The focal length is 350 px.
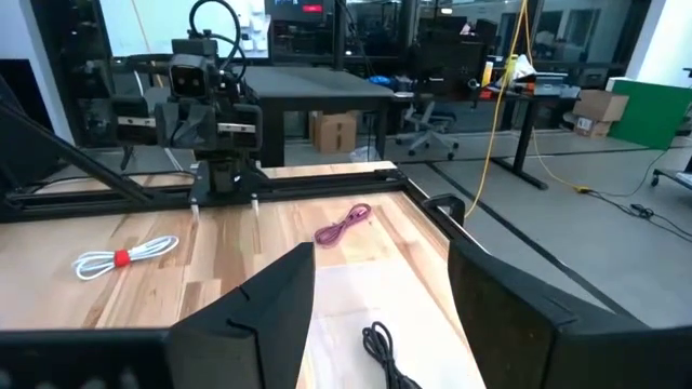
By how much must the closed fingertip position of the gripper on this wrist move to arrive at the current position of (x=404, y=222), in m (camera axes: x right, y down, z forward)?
(0.085, 0.032, 0.537)

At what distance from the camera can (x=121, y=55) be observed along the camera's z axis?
2.451 metres

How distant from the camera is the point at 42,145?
542 millimetres

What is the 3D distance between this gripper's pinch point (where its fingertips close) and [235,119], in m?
0.436

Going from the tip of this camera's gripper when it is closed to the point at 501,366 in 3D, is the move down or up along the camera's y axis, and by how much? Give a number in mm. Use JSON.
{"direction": "down", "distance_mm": 19}

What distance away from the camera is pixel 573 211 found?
259.8cm

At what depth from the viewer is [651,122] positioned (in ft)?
12.819

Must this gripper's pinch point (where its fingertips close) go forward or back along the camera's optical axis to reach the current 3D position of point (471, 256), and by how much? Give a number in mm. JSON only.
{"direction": "back", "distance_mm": 18}

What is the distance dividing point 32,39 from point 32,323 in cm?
322.2

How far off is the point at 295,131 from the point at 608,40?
12.784 ft

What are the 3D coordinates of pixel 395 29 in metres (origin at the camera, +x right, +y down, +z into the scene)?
(0.406, -1.590, 3.373)

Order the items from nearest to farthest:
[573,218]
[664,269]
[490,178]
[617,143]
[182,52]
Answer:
1. [182,52]
2. [664,269]
3. [573,218]
4. [490,178]
5. [617,143]

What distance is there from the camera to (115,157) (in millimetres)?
2981

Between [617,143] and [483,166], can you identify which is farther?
[617,143]

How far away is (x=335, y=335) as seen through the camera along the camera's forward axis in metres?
0.400

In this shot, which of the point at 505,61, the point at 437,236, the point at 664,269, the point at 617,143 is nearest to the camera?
the point at 437,236

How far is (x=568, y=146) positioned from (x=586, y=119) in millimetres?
567

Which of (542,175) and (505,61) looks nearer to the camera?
(505,61)

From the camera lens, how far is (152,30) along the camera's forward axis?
2.362 meters

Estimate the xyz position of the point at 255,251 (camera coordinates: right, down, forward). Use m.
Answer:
(-0.150, 0.088, 0.541)

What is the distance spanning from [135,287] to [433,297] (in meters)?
0.390

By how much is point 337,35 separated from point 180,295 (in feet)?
4.281

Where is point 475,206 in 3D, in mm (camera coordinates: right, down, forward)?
(898, 91, 2580)

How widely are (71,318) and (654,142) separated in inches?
202.90

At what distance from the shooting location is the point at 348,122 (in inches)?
132.37

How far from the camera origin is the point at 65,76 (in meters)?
2.886

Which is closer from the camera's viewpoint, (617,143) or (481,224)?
(481,224)
